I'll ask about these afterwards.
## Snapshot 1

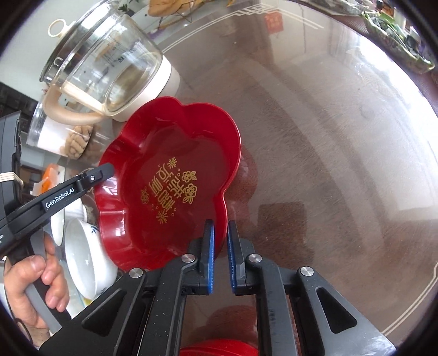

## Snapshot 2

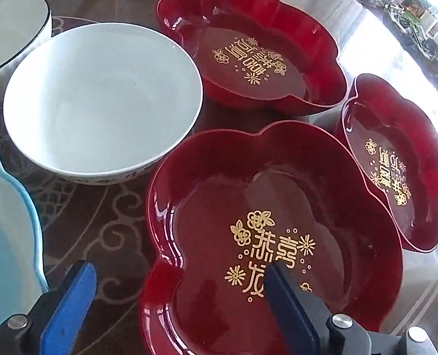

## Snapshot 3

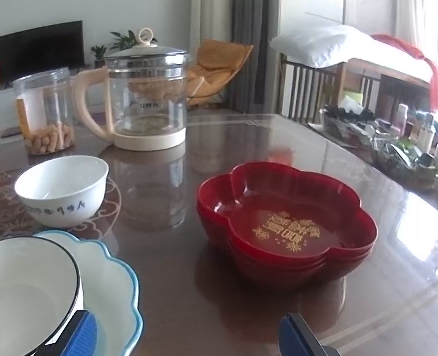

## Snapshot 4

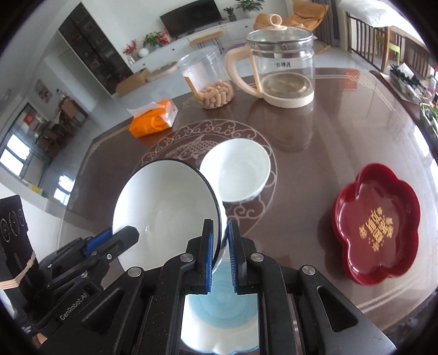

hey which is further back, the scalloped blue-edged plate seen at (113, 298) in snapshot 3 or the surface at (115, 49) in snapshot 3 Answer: The surface at (115, 49) in snapshot 3.
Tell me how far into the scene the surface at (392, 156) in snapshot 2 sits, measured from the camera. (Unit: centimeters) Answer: 26.0 cm.
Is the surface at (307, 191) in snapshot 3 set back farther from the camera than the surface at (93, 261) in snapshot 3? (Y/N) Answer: Y.
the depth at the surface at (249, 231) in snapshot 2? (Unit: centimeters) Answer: 18.1 cm.
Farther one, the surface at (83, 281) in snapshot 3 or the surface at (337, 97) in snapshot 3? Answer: The surface at (337, 97) in snapshot 3.
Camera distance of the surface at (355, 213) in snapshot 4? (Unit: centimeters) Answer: 18.6 cm.
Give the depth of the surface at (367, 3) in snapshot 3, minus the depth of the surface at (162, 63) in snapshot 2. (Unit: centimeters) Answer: 234.5 cm.
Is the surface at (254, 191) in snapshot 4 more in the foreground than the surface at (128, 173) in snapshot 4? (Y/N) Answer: Y.
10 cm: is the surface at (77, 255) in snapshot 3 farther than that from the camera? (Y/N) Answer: Y.
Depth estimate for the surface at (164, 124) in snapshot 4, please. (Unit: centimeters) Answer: 44.6 cm.
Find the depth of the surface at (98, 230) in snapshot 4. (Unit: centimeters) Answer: 37.8 cm.
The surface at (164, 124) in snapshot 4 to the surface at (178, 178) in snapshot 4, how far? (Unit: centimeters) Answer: 36.5 cm.
